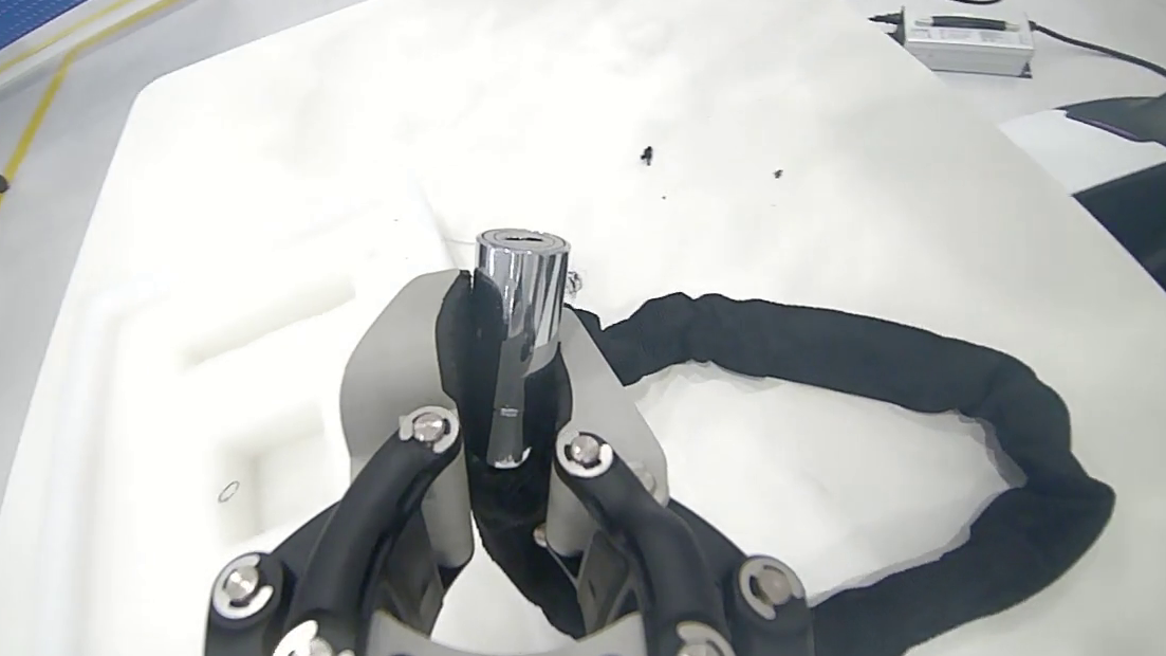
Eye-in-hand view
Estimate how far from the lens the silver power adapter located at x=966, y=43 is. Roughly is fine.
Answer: 97cm
